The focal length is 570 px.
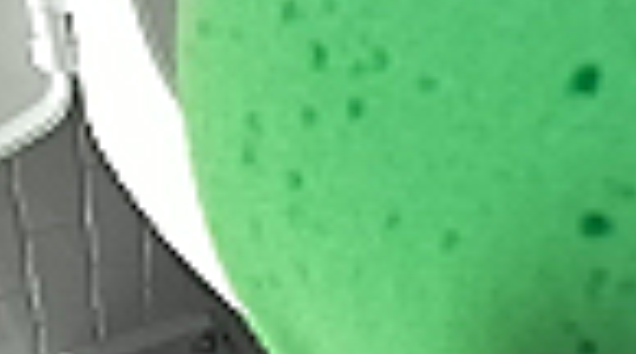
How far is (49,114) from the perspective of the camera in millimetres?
403

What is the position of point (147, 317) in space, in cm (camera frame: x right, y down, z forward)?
(-28.4, 23.8, 101.1)

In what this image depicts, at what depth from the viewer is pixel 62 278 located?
866 mm

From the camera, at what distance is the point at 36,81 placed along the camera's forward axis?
403 millimetres

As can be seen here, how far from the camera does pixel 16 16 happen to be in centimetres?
39.4

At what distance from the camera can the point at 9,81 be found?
399 millimetres

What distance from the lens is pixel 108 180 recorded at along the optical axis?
0.833 meters

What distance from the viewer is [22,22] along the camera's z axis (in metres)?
0.396

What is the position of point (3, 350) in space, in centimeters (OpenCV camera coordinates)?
(-43.9, 24.5, 86.5)

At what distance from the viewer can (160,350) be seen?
3.331 feet

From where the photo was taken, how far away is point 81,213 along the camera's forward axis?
0.836 metres
